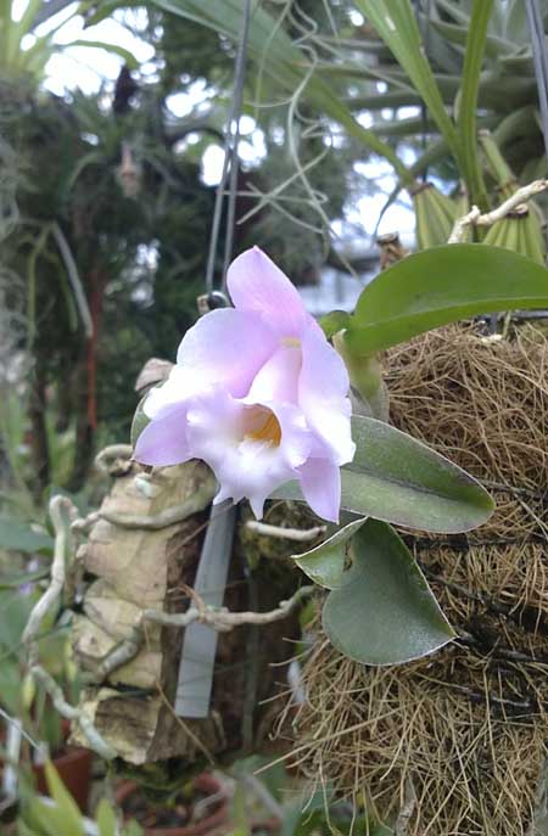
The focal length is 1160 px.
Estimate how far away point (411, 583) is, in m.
0.490
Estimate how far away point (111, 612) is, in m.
0.659
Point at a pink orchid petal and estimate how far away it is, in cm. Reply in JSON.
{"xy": [325, 394], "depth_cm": 41.8}
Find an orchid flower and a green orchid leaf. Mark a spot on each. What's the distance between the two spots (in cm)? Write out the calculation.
Orchid flower: at (255, 396), depth ~ 42.6 cm
Green orchid leaf: at (404, 483), depth ~ 48.2 cm
Difference across the image ~ 7.1 cm
Depth difference = 48.2 - 42.6 = 5.6 cm
Straight-line distance = sqrt(difference across the image**2 + depth difference**2) = sqrt(7.1**2 + 5.6**2) = 9.0 cm
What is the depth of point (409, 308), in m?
0.492
